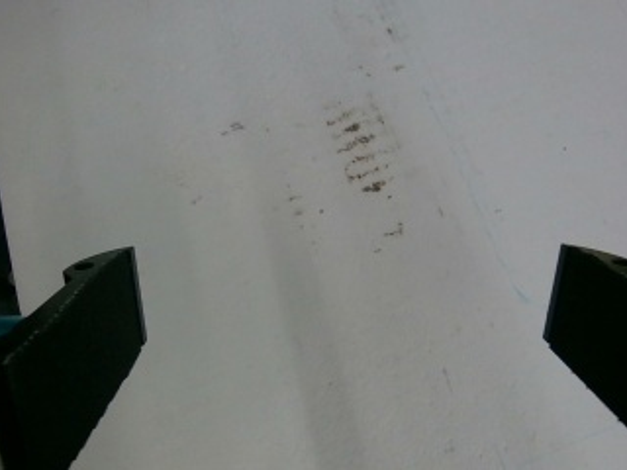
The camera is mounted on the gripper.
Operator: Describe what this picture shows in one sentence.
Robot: Two black gripper fingers reach in from the left and right over a whitish surface marked with dark brown smudges and faint blue lines.
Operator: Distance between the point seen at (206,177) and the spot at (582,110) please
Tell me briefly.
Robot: Around 27.6 cm, point to point.
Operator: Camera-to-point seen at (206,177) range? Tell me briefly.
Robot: 28.6 cm, roughly.
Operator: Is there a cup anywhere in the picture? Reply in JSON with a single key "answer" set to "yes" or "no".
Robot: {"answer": "no"}
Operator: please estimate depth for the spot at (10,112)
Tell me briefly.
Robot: Around 28.7 cm.
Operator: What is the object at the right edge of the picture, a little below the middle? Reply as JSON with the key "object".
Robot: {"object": "black gripper finger"}
